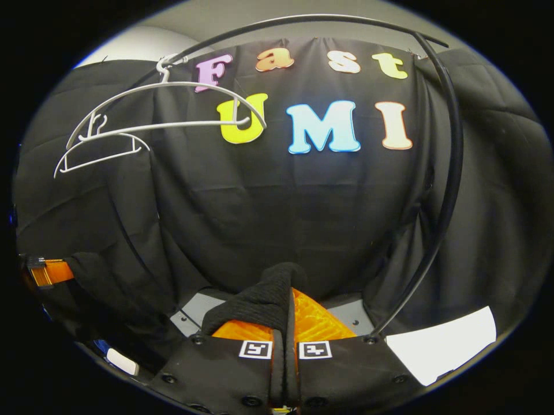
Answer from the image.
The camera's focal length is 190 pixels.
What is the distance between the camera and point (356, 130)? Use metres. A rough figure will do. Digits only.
0.76
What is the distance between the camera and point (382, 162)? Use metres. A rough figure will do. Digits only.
0.76
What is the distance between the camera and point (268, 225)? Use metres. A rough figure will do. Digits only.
0.97
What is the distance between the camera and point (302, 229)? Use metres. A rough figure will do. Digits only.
0.94
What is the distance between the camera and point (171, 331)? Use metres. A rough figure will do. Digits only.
0.84
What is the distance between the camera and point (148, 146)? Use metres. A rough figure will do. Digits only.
0.94
